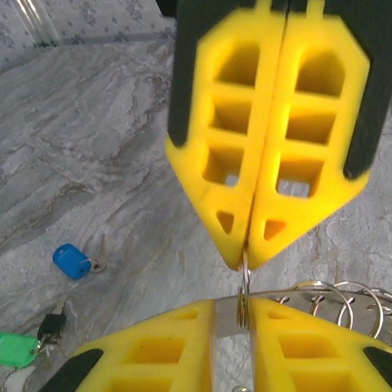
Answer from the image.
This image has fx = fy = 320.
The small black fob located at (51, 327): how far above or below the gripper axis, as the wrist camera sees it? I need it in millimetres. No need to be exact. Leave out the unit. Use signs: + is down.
132
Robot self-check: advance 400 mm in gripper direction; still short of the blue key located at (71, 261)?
No.
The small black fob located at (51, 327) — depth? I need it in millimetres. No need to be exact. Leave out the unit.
253
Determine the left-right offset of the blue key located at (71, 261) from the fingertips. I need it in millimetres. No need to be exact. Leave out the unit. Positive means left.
145
